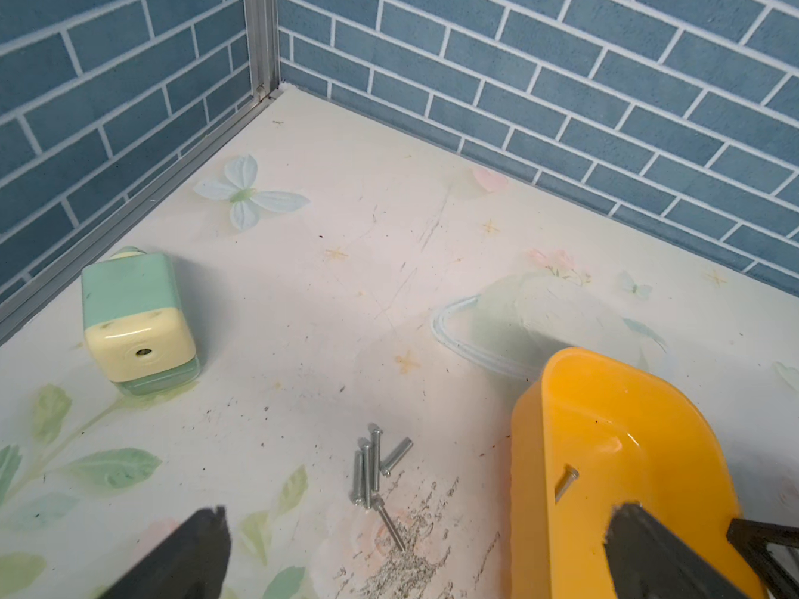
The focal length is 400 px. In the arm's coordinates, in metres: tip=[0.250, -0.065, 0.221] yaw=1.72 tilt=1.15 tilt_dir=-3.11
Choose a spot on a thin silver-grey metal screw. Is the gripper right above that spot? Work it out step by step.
Thin silver-grey metal screw: at (395, 456)
Going straight down, the gripper lands at: (329, 581)
Gap right in the image ≈ 0.042 m
Gap up in the image ≈ 0.076 m
Image right, in the arm's axes = (cos(yaw), sin(yaw)) = (cos(1.72), sin(1.72)) = (-0.149, 0.989)
Image up, in the arm's axes = (-sin(yaw), cos(yaw)) = (-0.989, -0.149)
Move = gap right · image right + gap up · image up = 0.042 · (-0.149, 0.989) + 0.076 · (-0.989, -0.149) = (-0.081, 0.030) m
New position = tip + move = (0.250, -0.065) + (-0.081, 0.030) = (0.169, -0.035) m
Length of the move = √((-0.081)² + 0.030²) = 0.086 m
Lined up (within 0.02 m)? 0.086 ≥ 0.02, so no
